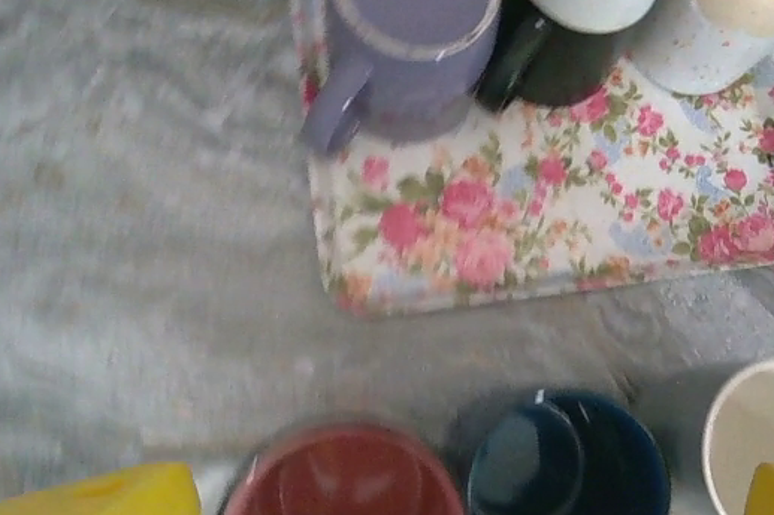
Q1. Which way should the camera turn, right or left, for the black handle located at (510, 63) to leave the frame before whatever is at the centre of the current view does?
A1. Left

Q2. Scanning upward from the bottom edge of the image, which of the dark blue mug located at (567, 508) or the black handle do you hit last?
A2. The black handle

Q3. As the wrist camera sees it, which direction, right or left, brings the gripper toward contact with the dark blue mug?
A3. Right

